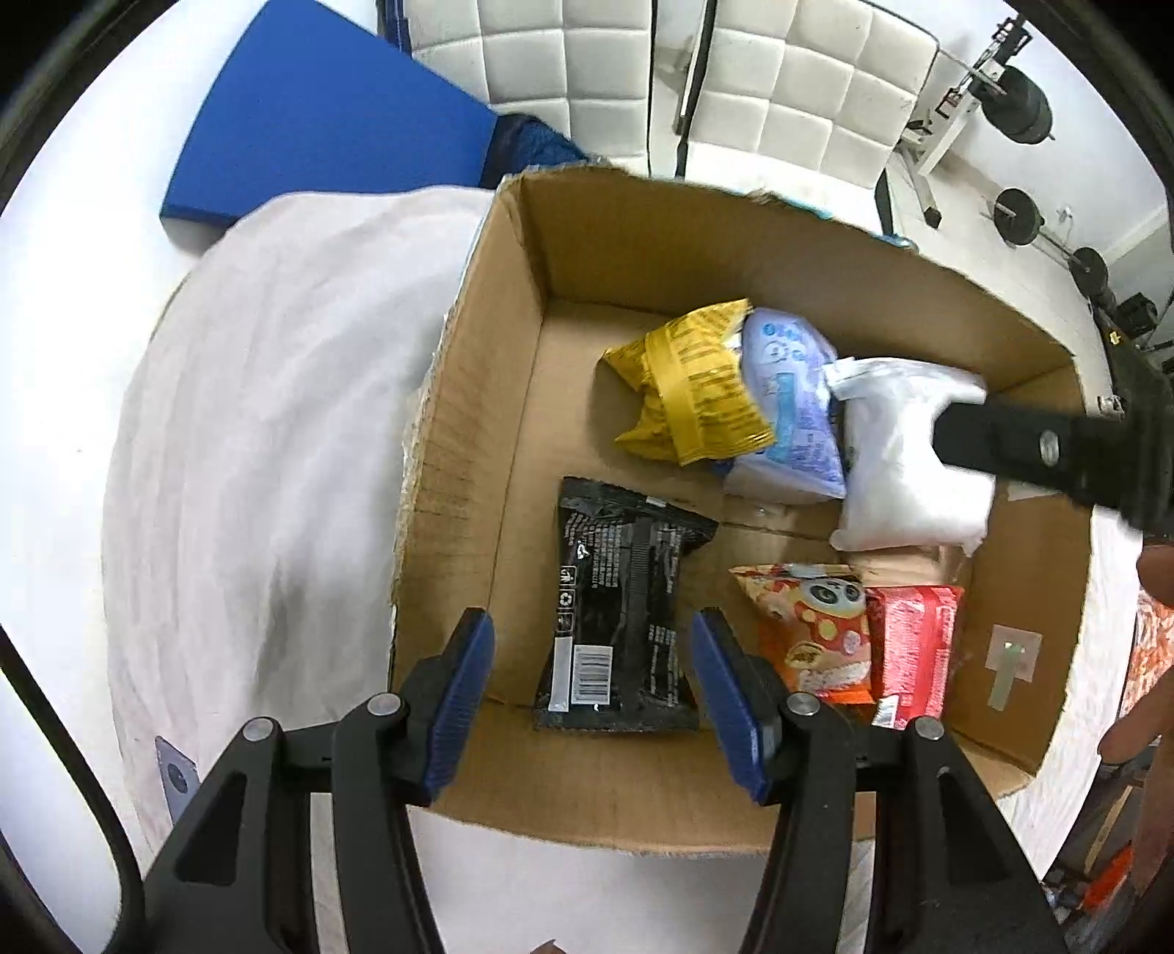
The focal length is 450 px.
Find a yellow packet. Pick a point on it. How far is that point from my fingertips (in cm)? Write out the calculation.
Where the fingertips would meet: at (585, 617), depth ≈ 13.1 cm
Yellow packet: at (698, 409), depth ≈ 19.4 cm
Forward = object depth − fingertip depth = 19.4 − 13.1 = 6.3 cm
Right of the fingertips ≈ 5.0 cm
Down from the fingertips ≈ -7.5 cm
Distance = √(forward² + right² + down²) = √(6.3² + 5.0² + (-7.5)²) = 11.0 cm
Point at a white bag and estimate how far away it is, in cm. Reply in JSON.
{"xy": [902, 498], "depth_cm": 18.3}
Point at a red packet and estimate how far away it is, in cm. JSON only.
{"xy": [910, 621], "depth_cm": 19.8}
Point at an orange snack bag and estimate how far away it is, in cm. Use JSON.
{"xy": [813, 617], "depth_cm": 18.6}
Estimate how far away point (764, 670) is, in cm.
8.3
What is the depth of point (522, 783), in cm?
15.4
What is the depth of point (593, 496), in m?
0.23
